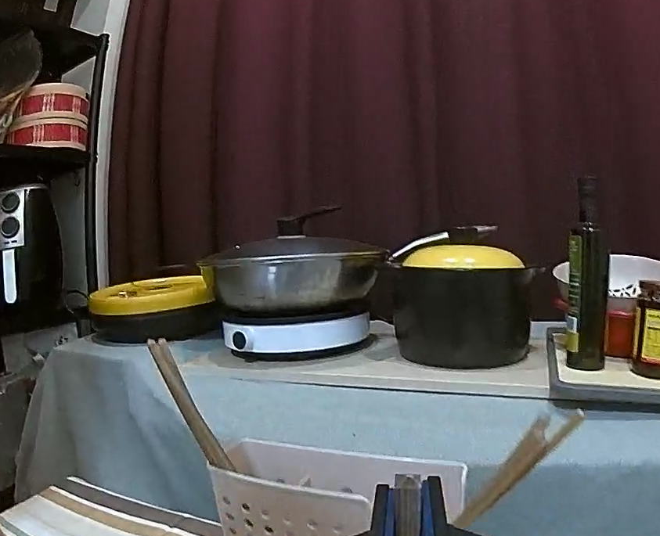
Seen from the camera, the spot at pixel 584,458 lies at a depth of 0.43 metres.
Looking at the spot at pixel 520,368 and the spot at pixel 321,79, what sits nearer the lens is the spot at pixel 520,368.
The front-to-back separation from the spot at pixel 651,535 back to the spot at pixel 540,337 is 0.44 metres.
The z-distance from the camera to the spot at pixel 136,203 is 1.26 metres.
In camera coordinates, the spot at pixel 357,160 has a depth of 1.11 metres.
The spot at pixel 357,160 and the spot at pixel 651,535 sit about 0.95 metres from each other.
